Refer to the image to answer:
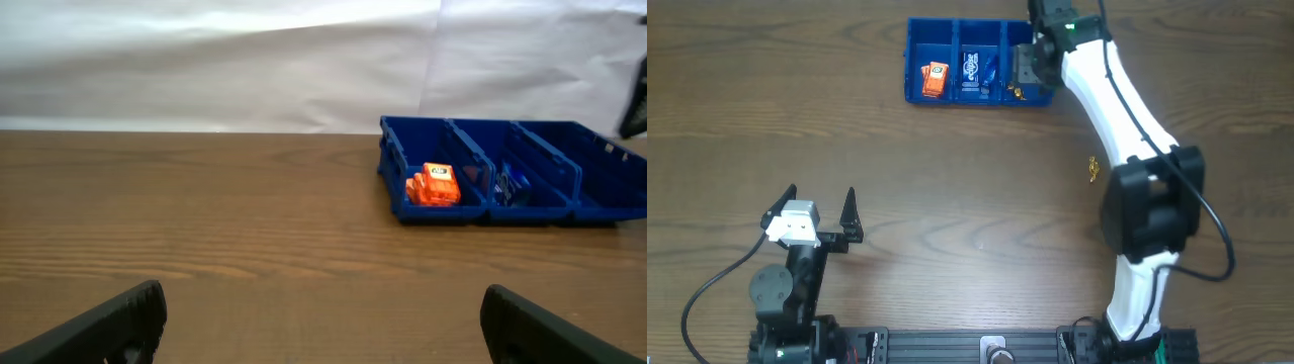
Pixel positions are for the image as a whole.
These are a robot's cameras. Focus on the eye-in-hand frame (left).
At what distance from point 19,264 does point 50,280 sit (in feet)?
0.158

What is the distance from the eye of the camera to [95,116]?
596mm

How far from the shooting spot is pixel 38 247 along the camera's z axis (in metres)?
0.347

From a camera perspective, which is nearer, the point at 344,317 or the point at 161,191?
the point at 344,317

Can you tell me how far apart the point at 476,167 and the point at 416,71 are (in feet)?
0.810

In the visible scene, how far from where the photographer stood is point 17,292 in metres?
0.298

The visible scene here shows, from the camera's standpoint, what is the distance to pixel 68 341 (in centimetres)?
6.6

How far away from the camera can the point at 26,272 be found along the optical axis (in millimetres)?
318

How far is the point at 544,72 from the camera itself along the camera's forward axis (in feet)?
1.867

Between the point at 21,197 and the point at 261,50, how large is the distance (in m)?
0.398

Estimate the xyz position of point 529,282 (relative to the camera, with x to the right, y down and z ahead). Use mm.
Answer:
(214, 100, 325)

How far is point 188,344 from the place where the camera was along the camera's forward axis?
0.261 metres

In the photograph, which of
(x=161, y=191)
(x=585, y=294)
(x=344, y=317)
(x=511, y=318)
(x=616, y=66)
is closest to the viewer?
(x=511, y=318)

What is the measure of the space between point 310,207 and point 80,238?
26.5 cm

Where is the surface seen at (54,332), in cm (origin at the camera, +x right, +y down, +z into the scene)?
(-5.5, 3.1, 6.8)

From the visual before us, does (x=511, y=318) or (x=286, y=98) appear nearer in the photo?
(x=511, y=318)

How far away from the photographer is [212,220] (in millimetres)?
393
